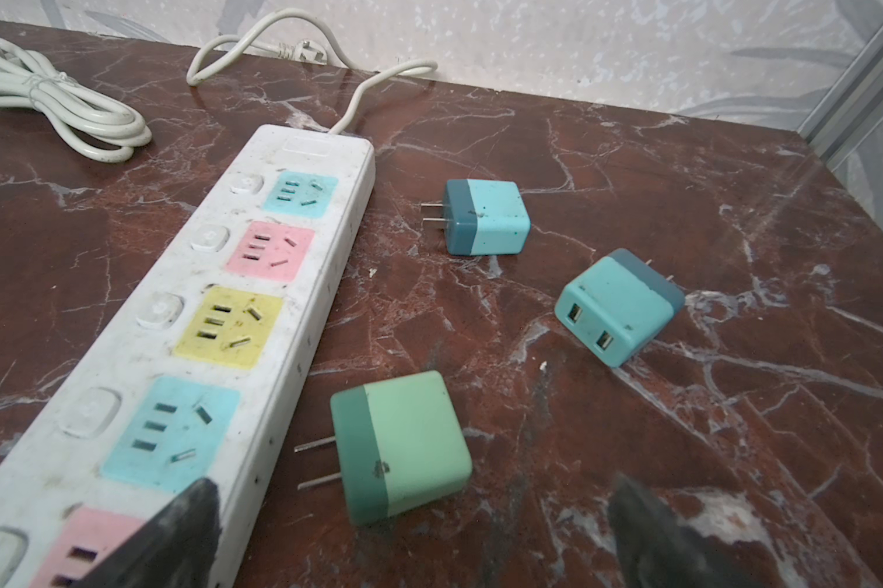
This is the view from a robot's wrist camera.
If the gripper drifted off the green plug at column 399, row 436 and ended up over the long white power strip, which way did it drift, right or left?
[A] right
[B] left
[B]
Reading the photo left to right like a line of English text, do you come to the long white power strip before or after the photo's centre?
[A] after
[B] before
[B]
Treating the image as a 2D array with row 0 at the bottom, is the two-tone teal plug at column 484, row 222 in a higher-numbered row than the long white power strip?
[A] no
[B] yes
[B]
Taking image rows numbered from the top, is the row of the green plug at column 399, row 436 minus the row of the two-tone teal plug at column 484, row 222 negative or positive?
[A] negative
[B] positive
[B]
